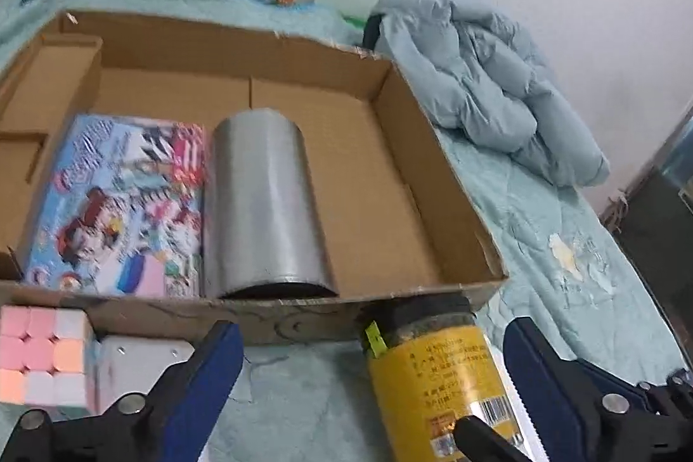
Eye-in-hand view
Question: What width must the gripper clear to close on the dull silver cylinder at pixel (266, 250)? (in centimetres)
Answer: 8.5

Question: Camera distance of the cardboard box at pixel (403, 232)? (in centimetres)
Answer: 44.0

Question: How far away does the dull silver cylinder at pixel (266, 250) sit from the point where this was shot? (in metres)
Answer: 0.241

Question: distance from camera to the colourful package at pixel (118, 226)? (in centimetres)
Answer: 25.4

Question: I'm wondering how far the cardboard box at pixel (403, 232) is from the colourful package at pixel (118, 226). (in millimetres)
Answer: 296

